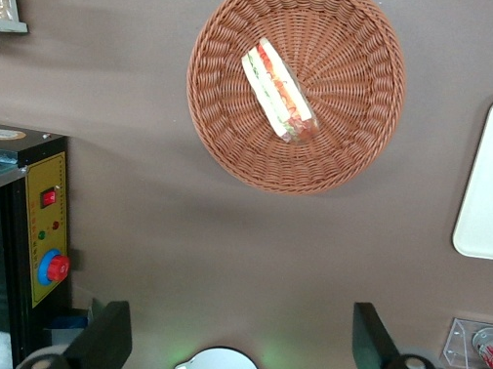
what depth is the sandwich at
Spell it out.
four hundred sixty-eight millimetres

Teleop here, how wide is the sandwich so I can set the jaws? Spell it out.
fifty-four millimetres

